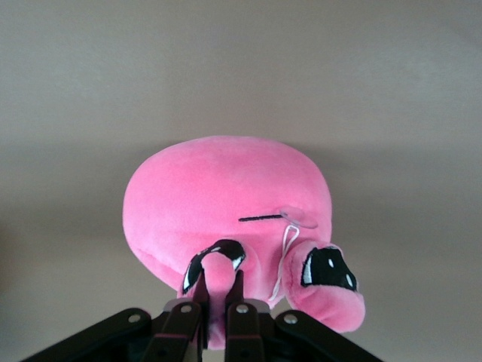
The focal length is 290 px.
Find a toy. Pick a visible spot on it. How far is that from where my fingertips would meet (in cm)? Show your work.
Where the fingertips would meet: pixel (223, 288), depth ≈ 16.4 cm
Toy: pixel (221, 205), depth ≈ 23.5 cm
Forward = object depth − fingertip depth = 23.5 − 16.4 = 7.1 cm
Right of the fingertips ≈ -0.6 cm
Down from the fingertips ≈ -4.1 cm
Total distance = √(forward² + right² + down²) = √(7.1² + (-0.6)² + (-4.1)²) = 8.2 cm
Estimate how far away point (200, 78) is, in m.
0.330
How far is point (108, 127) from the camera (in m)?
0.344
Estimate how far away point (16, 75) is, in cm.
32.9
